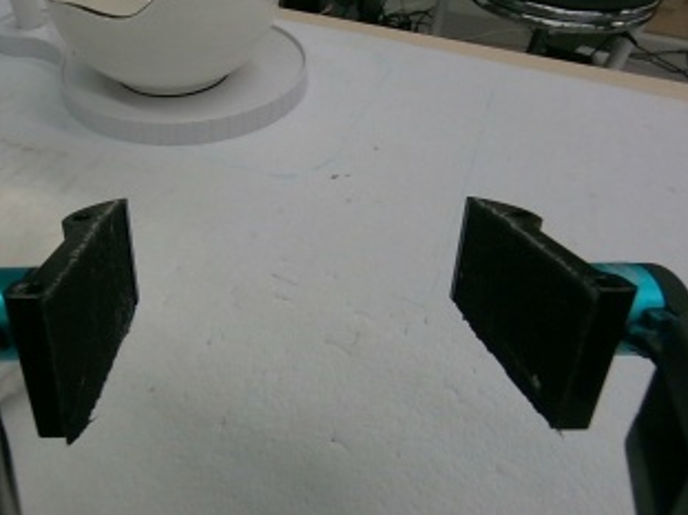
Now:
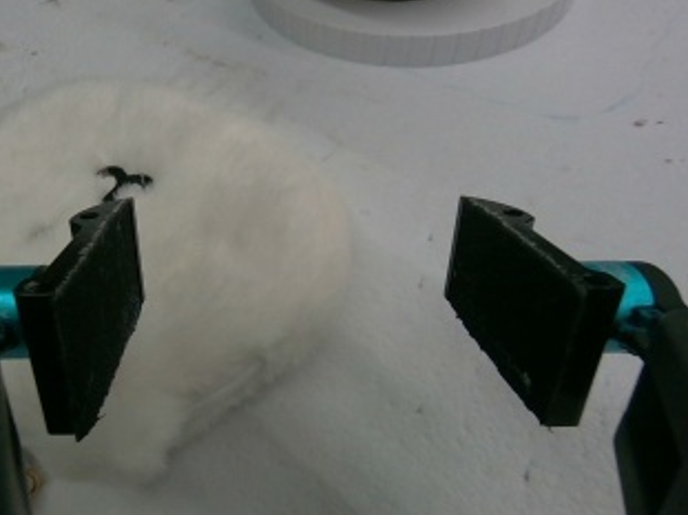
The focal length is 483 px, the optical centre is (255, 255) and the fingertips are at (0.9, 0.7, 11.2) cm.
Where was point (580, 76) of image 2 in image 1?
[301, 146]
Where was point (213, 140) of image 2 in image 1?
out of view
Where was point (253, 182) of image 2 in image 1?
[22, 233]
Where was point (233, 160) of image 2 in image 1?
[9, 219]
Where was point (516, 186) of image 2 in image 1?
[246, 226]
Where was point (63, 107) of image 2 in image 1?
out of view
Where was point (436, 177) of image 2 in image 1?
[188, 224]
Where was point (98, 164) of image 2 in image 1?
out of view
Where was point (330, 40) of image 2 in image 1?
[121, 128]
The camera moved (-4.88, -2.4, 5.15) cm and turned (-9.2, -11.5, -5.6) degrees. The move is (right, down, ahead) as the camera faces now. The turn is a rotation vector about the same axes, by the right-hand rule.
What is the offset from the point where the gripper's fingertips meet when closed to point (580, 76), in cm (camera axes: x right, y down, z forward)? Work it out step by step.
In image 1: (301, 146)
Lens distortion: small
Without the rotation = (301, 146) rotated by (9.2, 11.5, 5.6) degrees = (423, 64)
Disparity in x = 423 − 580 = -157 px
Pixels from centre = 423 − 255 = 168 px
Depth = (focal length × move right − pixels from centre × move ahead) ÷ disparity = (483 × (-4.88) − 168 × 5.15) ÷ (-157) = (-2357.04 − 865.2) ÷ (-157) = -3222.24 ÷ (-157) = 20.5 cm
Right of the camera ≈ 14.0 cm
Down from the camera ≈ -7.7 cm
Offset = (right, down, depth) − fingertips = (14.0, -7.7, 20.5) − (0.9, 0.7, 11.2) = (13.1, -8.4, 9.3) cm
If I closed now, would that point be between the fingertips? no
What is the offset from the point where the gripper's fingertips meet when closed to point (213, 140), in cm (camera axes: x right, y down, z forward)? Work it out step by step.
In image 1: out of view, so can't triangulate
Estimated depth ≈ 18.7 cm
Right of the camera = (x − centre x) × depth ÷ focal length = (213 − 255) × 18.7 ÷ 483 = -1.6 cm
Down from the camera = (y − centre y) × depth ÷ focal length = (140 − 255) × 18.7 ÷ 483 = -4.5 cm
Offset = (right, down, depth) − fingertips = (-1.6, -4.5, 18.7) − (0.9, 0.7, 11.2) = (-2.5, -5.2, 7.5) cm
If I closed now, would that point be between the fingertips? no
